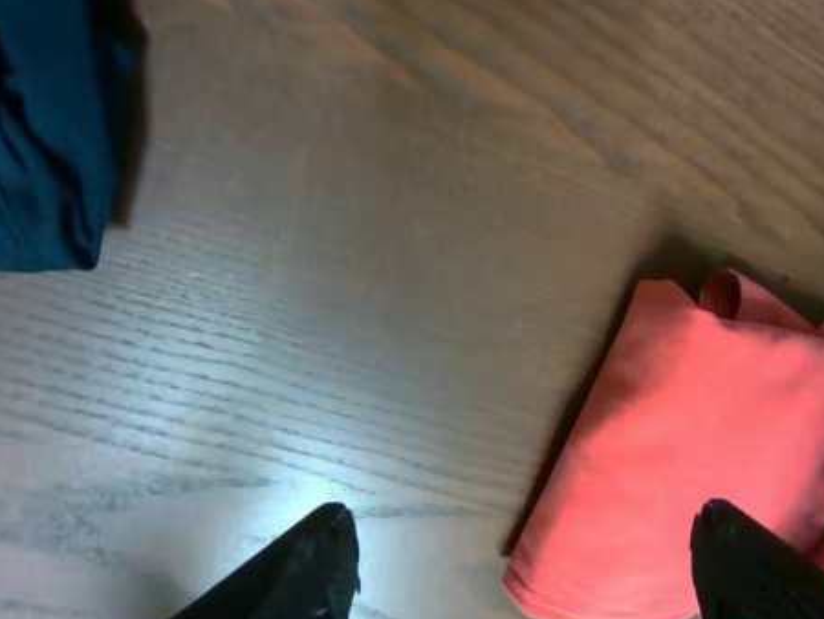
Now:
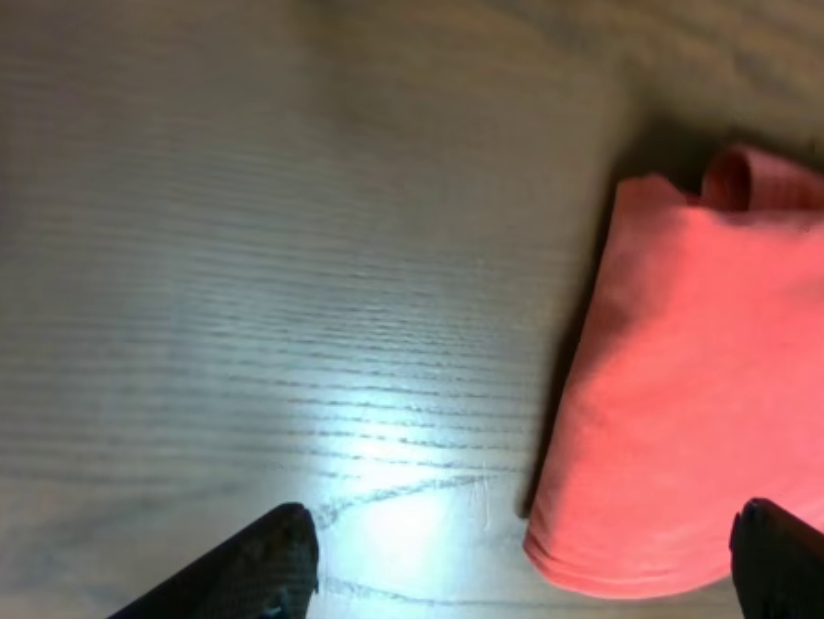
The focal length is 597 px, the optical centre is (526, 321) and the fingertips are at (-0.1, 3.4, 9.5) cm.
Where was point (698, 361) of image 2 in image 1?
[683, 432]
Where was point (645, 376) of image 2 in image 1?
[640, 438]
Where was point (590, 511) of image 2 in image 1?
[573, 550]
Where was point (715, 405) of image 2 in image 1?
[690, 471]
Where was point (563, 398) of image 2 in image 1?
[565, 448]
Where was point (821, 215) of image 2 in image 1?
[788, 332]
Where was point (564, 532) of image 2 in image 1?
[547, 567]
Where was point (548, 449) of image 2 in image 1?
[542, 492]
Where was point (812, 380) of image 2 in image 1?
[767, 462]
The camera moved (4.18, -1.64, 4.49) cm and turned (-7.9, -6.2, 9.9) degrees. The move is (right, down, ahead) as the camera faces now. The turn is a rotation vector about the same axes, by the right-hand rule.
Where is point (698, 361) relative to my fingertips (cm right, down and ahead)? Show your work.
Same point in image 1: (683, 432)
Lens distortion: small
Without the rotation = (683, 432) rotated by (7.9, 6.2, -9.9) degrees = (762, 316)
Parallax in x = 762 − 698 = 64 px
Pixels from centre = 762 − 526 = 236 px
Depth = (focal length × move right − pixels from centre × move ahead) / parallax = (597 × 4.18 − 236 × 4.49) / 64 = (2495.46 − 1059.64) / 64 = 1435.82 / 64 = 22.4 cm
Right of the camera = (x − centre x) × depth / focal length = (698 − 526) × 22.4 / 597 = 6.5 cm
Down from the camera = (y − centre y) × depth / focal length = (361 − 321) × 22.4 / 597 = 1.5 cm
Offset = (right, down, depth) − fingertips = (6.5, 1.5, 22.4) − (-0.1, 3.4, 9.5) = (6.6, -1.9, 12.9) cm
Between the fingers? no
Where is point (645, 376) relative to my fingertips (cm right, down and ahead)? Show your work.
Same point in image 1: (640, 438)
Lens distortion: small
Without the rotation = (640, 438) rotated by (7.9, 6.2, -9.9) degrees = (718, 330)
Parallax in x = 718 − 645 = 73 px
Pixels from centre = 718 − 526 = 192 px
Depth = (focal length × move right − pixels from centre × move ahead) / parallax = (597 × 4.18 − 192 × 4.49) / 73 = (2495.46 − 862.08) / 73 = 1633.38 / 73 = 22.4 cm
Right of the camera = (x − centre x) × depth / focal length = (645 − 526) × 22.4 / 597 = 4.5 cm
Down from the camera = (y − centre y) × depth / focal length = (376 − 321) × 22.4 / 597 = 2.1 cm
Offset = (right, down, depth) − fingertips = (4.5, 2.1, 22.4) − (-0.1, 3.4, 9.5) = (4.6, -1.3, 12.9) cm
Between the fingers? no
